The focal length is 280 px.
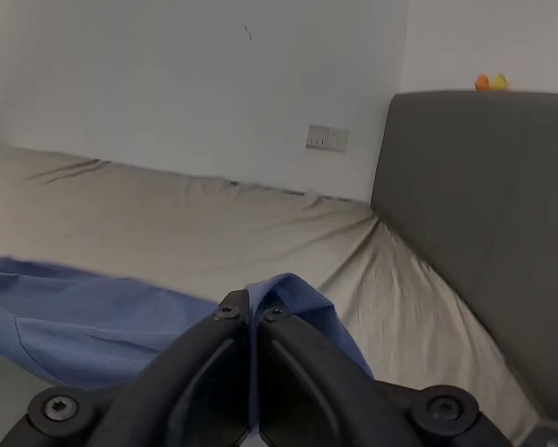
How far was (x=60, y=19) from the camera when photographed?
771mm

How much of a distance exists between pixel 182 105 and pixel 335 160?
0.696m

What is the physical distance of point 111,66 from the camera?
36.15 inches

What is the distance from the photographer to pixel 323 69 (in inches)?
39.05

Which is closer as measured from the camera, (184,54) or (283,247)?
(283,247)

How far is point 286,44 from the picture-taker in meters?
0.942

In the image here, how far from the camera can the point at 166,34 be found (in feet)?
2.908

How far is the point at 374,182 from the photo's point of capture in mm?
1144

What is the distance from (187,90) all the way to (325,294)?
0.944 metres

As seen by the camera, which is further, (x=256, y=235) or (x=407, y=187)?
(x=407, y=187)

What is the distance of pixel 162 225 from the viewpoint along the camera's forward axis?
70.2 cm

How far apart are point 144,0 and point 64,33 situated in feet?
1.513

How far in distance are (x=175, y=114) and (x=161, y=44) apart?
318 mm

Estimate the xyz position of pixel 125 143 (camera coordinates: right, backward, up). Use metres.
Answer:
(-0.692, -1.072, 0.343)

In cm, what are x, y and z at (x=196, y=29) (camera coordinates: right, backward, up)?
(-32.9, -89.0, 78.2)

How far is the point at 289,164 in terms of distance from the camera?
3.782 feet

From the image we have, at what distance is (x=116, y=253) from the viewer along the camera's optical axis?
54.3 cm

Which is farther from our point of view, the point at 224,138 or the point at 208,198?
the point at 224,138

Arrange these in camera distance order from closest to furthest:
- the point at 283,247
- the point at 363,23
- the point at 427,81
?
the point at 283,247 < the point at 427,81 < the point at 363,23

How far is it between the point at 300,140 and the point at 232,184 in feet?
1.118

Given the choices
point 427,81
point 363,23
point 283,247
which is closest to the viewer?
point 283,247

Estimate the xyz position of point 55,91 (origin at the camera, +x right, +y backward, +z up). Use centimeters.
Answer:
(-109.5, -92.9, 60.3)

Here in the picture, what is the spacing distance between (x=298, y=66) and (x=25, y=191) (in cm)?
113.8
